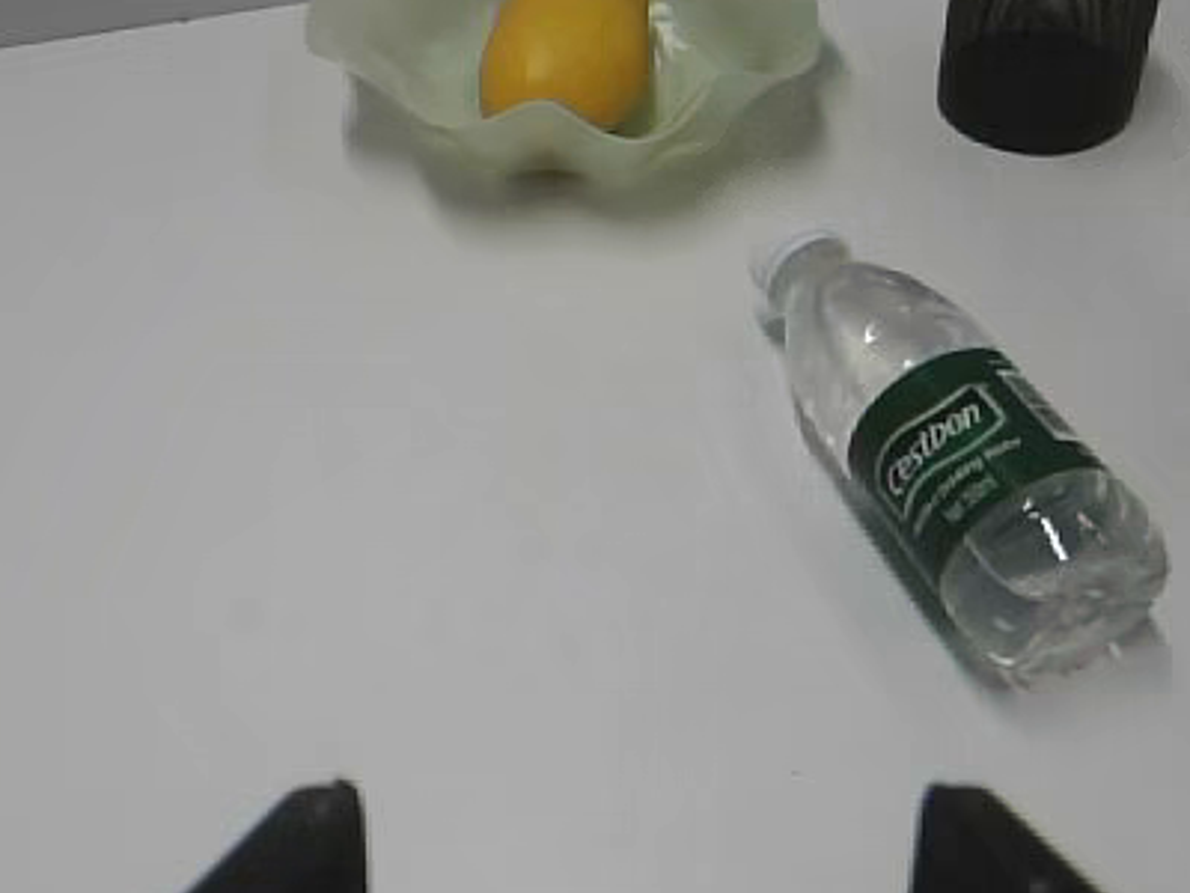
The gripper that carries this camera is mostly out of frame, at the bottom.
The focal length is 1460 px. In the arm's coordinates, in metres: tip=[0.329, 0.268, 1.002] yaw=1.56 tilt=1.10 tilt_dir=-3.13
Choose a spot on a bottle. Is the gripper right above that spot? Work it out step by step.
Bottle: pixel (1033, 549)
Where the gripper would land: below the image
Gap right in the image ≈ 0.105 m
Gap up in the image ≈ 0.198 m
Image right, in the arm's axes = (cos(yaw), sin(yaw)) = (cos(1.56), sin(1.56)) = (0.011, 1.000)
Image up, in the arm's axes = (-sin(yaw), cos(yaw)) = (-1.000, 0.011)
Move = gap right × image right + gap up × image up = 0.105 × (0.011, 1.000) + 0.198 × (-1.000, 0.011) = (-0.197, 0.107) m
Goal = tip + move = (0.329, 0.268) + (-0.197, 0.107) = (0.132, 0.375) m
Distance to move = √((-0.197)² + 0.107²) = 0.224 m
Lined up (within 0.02 m)? 0.224 ≥ 0.02, so no
